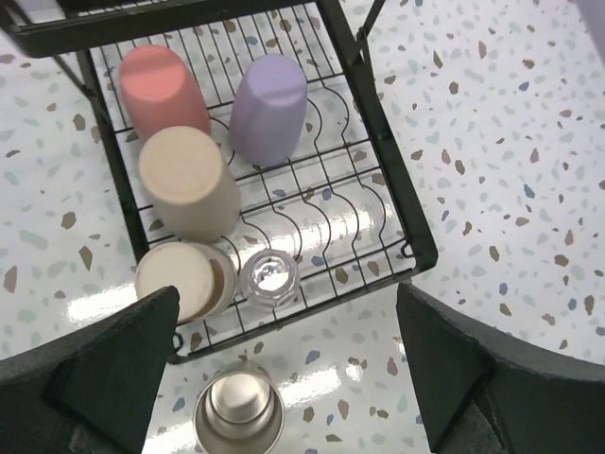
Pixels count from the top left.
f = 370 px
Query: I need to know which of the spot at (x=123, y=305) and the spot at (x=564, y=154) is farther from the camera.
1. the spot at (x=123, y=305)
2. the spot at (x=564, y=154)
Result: 2.
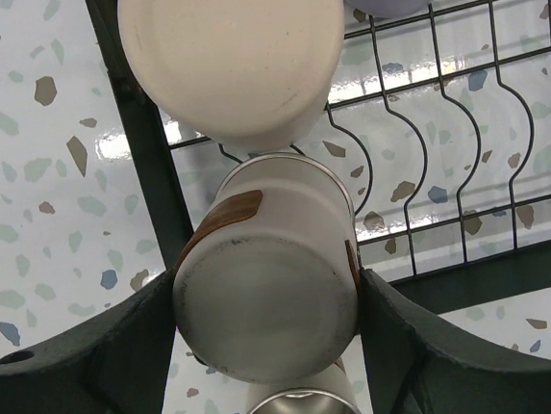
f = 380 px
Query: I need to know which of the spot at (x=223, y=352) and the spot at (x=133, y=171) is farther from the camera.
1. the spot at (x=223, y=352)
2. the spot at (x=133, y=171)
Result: 2.
